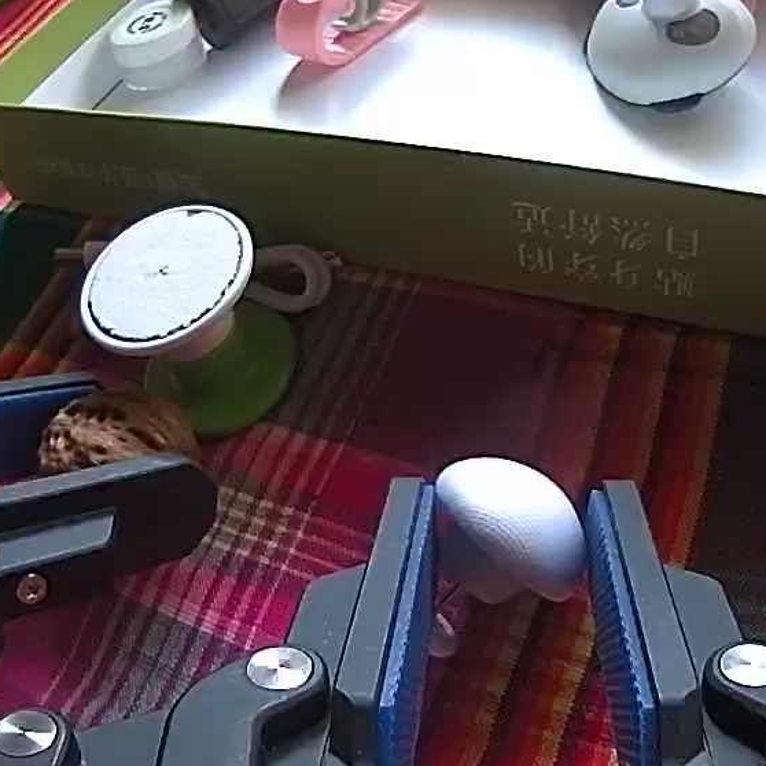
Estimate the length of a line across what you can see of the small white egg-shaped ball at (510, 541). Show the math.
True size: about 1.9 cm
Edges: (509, 459), (511, 595)
Size in the image = sqrt((511 - 509)^2 + (595 - 459)^2) = 136 px
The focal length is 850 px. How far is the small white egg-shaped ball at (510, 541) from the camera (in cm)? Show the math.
Depth = focal length * true size / size in the image = 850 * 1.9 / 136 = 11.9 cm
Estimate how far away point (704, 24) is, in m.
0.19
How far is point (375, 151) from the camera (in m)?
0.15
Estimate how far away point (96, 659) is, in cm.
12.5
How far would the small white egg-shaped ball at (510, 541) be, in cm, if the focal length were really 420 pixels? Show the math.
Depth = focal length * true size / size in the image = 420 * 1.9 / 136 = 5.9 cm
